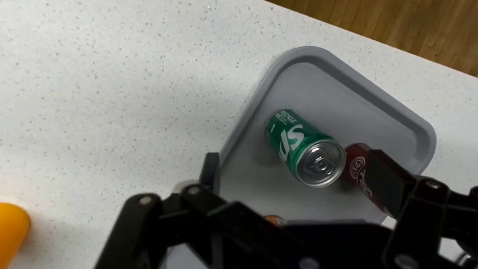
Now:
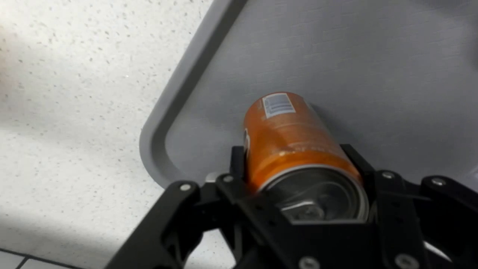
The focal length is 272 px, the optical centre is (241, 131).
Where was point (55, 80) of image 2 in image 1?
[89, 243]
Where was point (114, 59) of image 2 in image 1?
hidden
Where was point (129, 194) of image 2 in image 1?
out of view
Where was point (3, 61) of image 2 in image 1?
[52, 239]
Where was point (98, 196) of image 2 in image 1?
out of view
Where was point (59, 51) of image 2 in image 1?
[94, 226]
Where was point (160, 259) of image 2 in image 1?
on the gripper
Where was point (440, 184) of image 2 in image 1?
on the gripper
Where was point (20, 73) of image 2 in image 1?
[64, 244]
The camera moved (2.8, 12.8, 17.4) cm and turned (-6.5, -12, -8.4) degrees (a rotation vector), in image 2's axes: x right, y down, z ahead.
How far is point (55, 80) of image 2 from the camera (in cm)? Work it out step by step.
In image 1: (89, 243)
Lens distortion: small
With the camera's turn undone = (89, 243) rotated by (6.5, 12, 8.4) degrees = (150, 184)
Parallax in y = 184 − 80 = 104 px
Pixels from centre = 184 − 131 = 53 px
Depth = (focal length × move down − pixels from centre × move ahead) ÷ parallax = (272 × 12.8 − 53 × 17.4) ÷ 104 = (3481.6 − 922.2) ÷ 104 = 2559.4 ÷ 104 = 24.6 cm
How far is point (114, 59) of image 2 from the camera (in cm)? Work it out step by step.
In image 1: hidden, so can't triangulate
Estimated depth ≈ 23.5 cm
